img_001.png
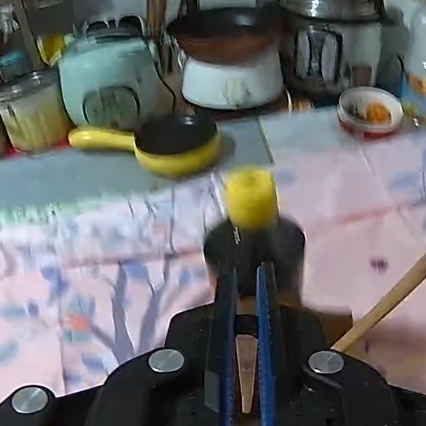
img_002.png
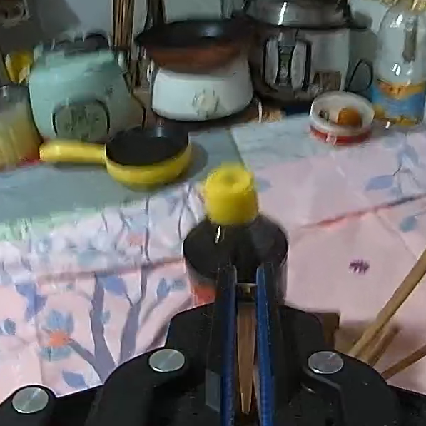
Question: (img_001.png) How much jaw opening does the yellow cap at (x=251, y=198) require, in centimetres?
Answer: 3.4

